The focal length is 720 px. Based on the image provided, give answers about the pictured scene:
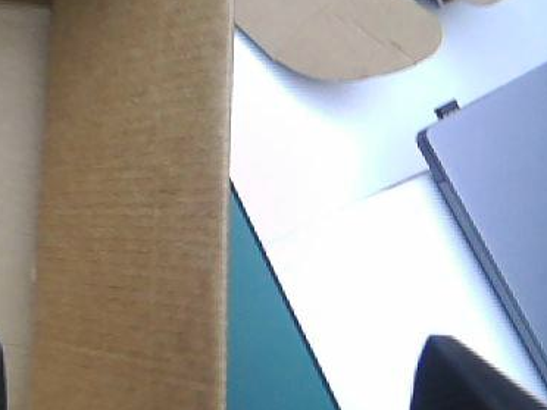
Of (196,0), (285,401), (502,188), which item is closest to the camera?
(196,0)

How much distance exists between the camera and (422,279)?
1.354ft

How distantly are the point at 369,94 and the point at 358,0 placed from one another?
2.28 inches

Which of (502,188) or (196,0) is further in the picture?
(502,188)

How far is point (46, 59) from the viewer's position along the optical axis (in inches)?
13.16

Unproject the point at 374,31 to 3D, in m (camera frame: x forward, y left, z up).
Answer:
(0.450, -0.061, 0.106)

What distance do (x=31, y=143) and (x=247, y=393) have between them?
0.494 feet

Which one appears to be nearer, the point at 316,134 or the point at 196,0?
the point at 196,0

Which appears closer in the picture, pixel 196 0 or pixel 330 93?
pixel 196 0

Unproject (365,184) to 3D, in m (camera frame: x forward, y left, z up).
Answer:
(0.448, -0.055, 0.013)

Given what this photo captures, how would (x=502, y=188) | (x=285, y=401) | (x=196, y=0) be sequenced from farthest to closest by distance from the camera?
(x=502, y=188) > (x=285, y=401) > (x=196, y=0)

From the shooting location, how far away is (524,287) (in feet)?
1.31

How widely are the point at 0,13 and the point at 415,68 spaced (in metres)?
0.27

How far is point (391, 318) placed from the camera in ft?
1.33

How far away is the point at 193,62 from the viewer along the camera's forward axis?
9.61 inches

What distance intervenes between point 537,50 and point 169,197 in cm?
34.4

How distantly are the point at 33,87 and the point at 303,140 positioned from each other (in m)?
0.17

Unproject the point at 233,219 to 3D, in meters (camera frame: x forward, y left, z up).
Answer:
(0.327, 0.018, -0.007)

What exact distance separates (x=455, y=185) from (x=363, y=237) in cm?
5.5

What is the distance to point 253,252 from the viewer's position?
329mm

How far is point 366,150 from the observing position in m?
0.45

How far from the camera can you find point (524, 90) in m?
0.41

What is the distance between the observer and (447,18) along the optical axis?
1.589 ft
